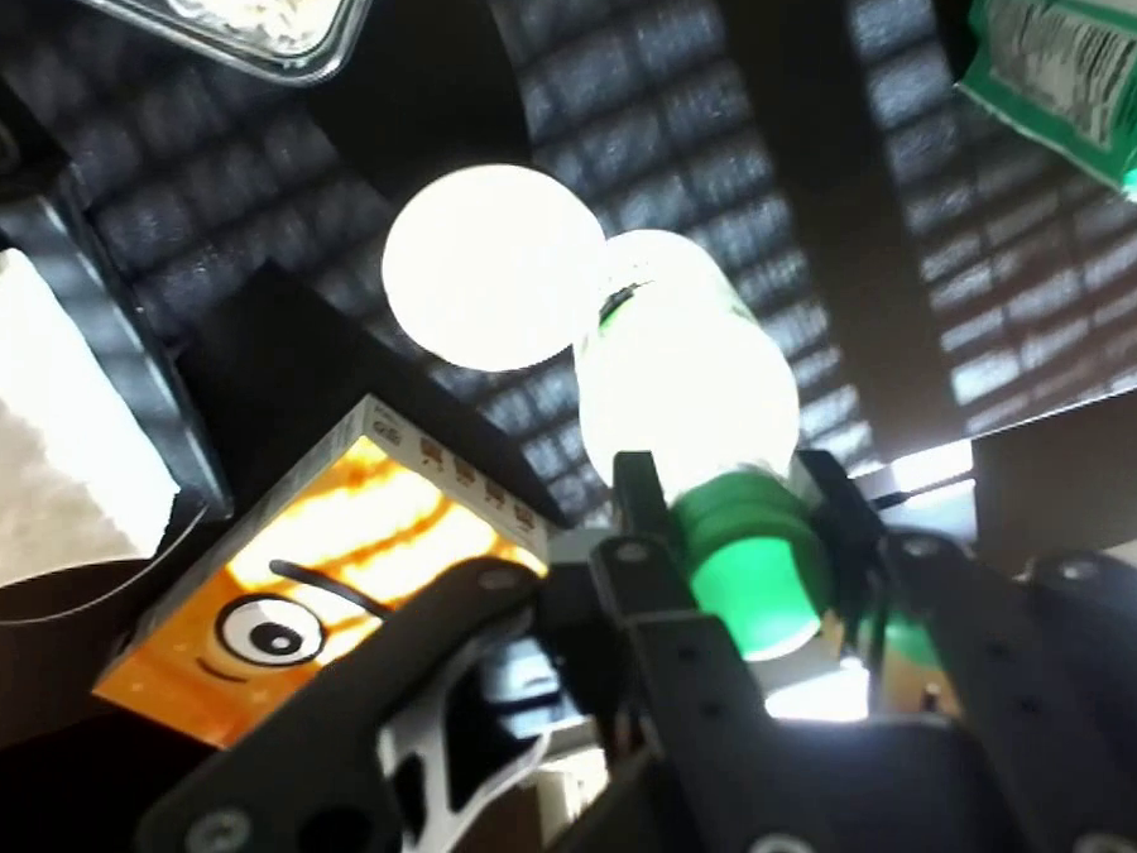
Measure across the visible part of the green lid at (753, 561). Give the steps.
Actual span ≈ 3.0 cm
Endpoints: (718, 478), (791, 648)
Span in the image = sqrt((791 - 718)^2 + (648 - 478)^2) = 185 px
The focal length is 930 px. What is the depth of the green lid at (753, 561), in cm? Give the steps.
Depth = focal length * actual span / span in the image = 930 * 3.0 / 185 = 15.1 cm
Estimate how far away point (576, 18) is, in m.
0.48
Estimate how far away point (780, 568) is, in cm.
14.4
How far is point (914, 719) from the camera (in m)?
0.10
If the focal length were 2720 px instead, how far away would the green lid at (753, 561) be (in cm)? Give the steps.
Depth = focal length * actual span / span in the image = 2720 * 3.0 / 185 = 44.1 cm
